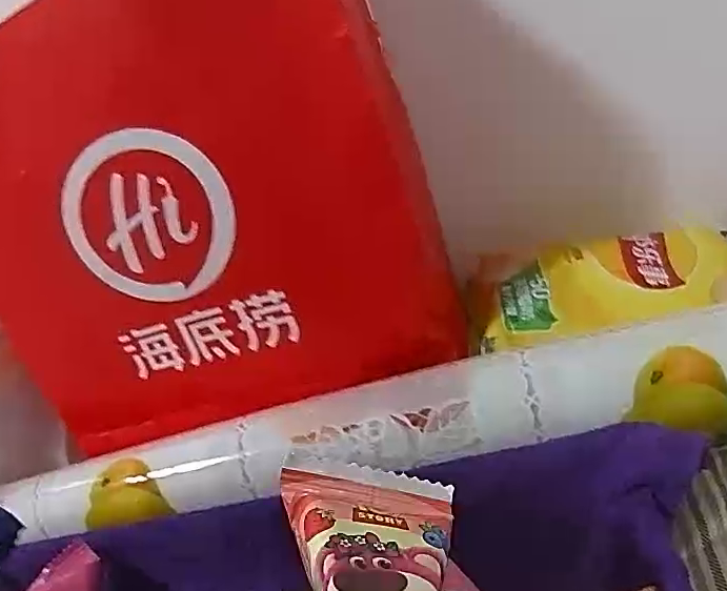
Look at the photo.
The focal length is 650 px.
depth from camera for point [627, 343]
Reply in plain English. Depth: 24.3 centimetres.
What's the distance from my viewpoint to point [68, 432]? Reply in plain English. That's 37.5 centimetres.
How far does the camera sit from point [363, 94]? Reply in plain English. Approximately 25.1 centimetres.
For this photo, is point [269, 163] or point [400, 504] closer to the camera? Reply in plain English. Looks like point [400, 504].
